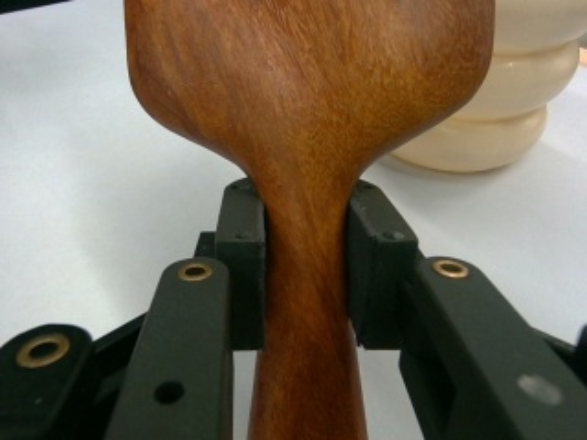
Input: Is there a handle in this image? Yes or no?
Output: Yes.
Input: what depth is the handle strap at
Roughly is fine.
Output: There isn't a handle strap in this view.
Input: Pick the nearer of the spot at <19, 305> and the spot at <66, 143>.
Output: The spot at <19, 305>.
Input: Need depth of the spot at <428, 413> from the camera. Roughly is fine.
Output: I'd estimate 69 mm.
